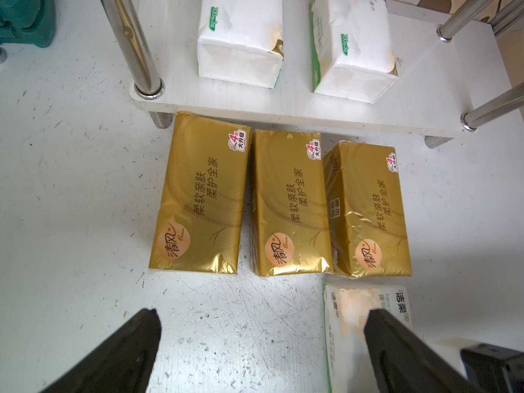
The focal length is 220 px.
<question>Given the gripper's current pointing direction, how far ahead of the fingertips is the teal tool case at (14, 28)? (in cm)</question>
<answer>The teal tool case at (14, 28) is 25.9 cm ahead.</answer>
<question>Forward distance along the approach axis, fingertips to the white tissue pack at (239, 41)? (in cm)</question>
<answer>19.4 cm in the pointing direction.</answer>
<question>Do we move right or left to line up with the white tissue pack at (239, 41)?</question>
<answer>It's left for the white tissue pack at (239, 41).</answer>
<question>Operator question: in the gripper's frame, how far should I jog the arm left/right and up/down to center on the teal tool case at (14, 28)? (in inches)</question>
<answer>The in-plane displacement from the gripper axis to the teal tool case at (14, 28) amounts to 11.8 in left and 5.4 in up.</answer>
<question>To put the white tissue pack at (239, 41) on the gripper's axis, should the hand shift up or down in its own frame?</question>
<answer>To aim directly at the white tissue pack at (239, 41), the end effector must shift, in its own frame, up.</answer>
